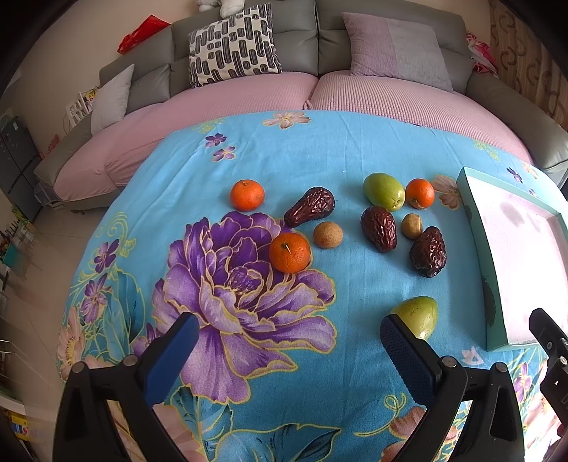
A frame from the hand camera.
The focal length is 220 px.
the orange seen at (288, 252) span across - 0.036 metres
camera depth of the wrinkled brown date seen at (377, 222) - 0.185 metres
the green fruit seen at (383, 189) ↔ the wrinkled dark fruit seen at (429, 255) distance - 0.085 metres
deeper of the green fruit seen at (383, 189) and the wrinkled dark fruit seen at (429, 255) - the green fruit
